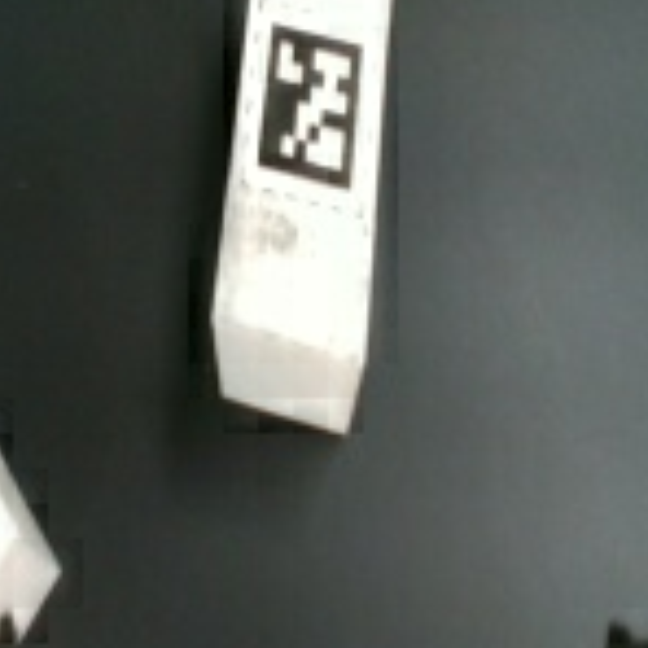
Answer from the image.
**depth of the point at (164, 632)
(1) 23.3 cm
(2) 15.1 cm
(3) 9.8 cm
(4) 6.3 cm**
2

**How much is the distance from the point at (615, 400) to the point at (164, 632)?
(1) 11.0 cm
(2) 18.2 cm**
1

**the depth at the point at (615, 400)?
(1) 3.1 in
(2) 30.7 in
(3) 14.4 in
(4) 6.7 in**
4

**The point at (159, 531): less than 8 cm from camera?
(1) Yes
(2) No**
2

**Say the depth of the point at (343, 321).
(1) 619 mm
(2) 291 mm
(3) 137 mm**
3

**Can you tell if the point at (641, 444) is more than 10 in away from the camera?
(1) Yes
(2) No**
2

